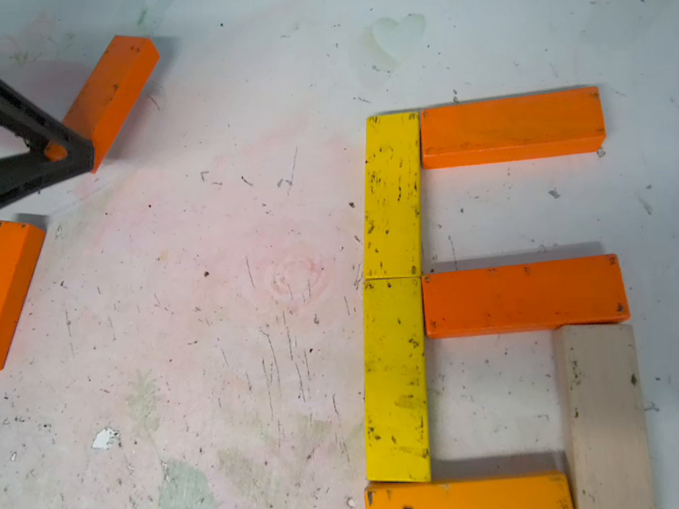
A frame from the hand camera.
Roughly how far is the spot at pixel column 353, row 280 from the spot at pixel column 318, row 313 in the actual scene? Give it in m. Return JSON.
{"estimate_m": 0.026}
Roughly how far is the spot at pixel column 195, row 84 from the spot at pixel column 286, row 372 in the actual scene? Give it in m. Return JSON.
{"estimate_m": 0.200}
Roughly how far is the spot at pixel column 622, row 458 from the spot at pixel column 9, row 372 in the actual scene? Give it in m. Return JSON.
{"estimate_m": 0.340}
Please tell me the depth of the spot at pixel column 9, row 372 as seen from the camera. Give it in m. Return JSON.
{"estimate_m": 0.271}
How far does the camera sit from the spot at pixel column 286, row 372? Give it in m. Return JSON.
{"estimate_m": 0.238}
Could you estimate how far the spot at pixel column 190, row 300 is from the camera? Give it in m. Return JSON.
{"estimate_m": 0.262}
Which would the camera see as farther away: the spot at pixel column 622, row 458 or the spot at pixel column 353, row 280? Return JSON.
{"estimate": "spot at pixel column 353, row 280"}
